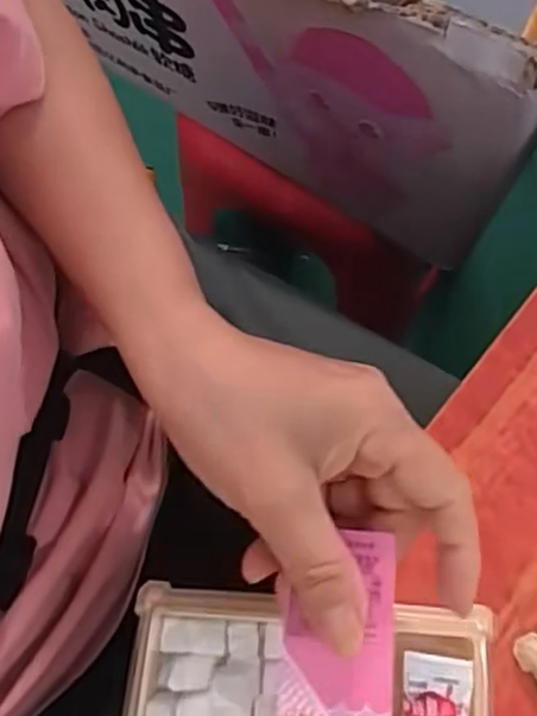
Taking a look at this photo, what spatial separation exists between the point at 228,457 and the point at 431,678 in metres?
0.125

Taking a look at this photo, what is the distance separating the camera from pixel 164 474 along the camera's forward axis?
0.377 meters

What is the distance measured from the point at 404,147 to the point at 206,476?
1.000ft

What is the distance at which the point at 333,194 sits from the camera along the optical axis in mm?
636

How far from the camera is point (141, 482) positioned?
0.366 metres

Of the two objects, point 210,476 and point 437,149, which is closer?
point 210,476

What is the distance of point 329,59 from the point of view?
0.421m

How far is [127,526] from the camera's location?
36.5cm

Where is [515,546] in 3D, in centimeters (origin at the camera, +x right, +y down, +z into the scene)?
(10.5, 7.6, 31.6)

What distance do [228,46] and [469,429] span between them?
325 mm

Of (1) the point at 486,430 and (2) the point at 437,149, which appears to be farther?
(2) the point at 437,149

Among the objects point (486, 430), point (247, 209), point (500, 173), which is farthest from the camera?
point (247, 209)

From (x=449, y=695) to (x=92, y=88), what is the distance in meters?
0.280

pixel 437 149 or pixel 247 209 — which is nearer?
pixel 437 149

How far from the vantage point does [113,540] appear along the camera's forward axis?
36.1 centimetres

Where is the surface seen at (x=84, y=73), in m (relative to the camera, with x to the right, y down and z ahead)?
(-0.081, -0.126, 0.302)

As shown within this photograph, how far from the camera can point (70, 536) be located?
0.346m

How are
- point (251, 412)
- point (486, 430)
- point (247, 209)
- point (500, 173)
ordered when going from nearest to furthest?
point (251, 412)
point (486, 430)
point (500, 173)
point (247, 209)

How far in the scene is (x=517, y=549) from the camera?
315 millimetres

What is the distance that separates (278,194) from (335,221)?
0.062 metres

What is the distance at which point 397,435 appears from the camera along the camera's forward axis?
24.7cm

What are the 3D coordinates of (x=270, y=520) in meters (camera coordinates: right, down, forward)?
(0.002, 0.050, 0.250)
